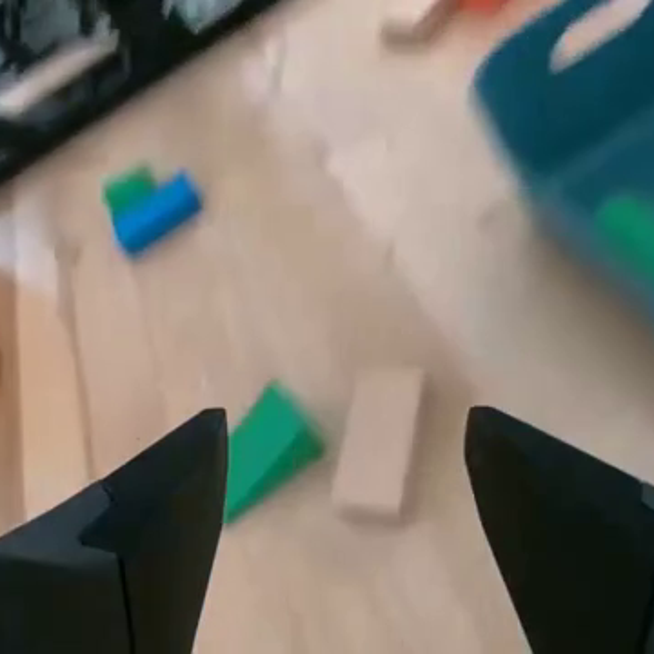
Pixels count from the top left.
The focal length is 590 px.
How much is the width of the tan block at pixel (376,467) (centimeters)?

My estimate is 2.9 cm.

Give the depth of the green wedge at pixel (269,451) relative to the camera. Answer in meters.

It's 0.247 m away.

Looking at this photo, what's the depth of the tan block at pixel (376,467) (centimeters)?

Roughly 22.8 cm.

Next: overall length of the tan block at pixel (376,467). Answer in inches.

That's around 2.5 in.

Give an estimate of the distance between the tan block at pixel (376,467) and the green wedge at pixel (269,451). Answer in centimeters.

Just about 4.6 cm.

